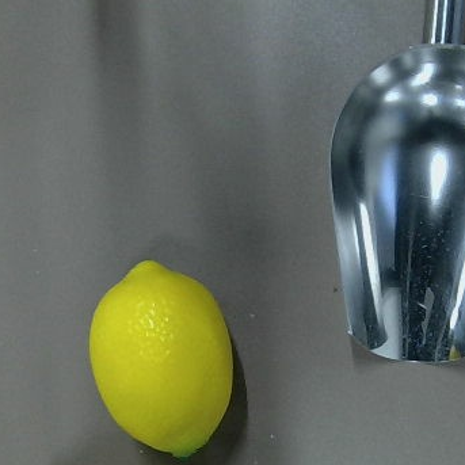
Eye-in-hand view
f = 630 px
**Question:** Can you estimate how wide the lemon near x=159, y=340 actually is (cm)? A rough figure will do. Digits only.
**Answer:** 7

